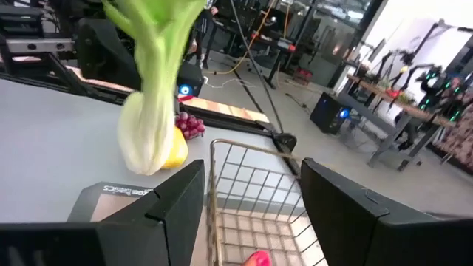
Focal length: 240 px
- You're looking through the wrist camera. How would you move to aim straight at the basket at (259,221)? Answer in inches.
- right 1.2 in, down 9.4 in
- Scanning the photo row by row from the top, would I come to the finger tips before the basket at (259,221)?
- yes
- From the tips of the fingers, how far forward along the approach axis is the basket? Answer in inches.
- 9.5 in
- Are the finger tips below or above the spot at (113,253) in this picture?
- above
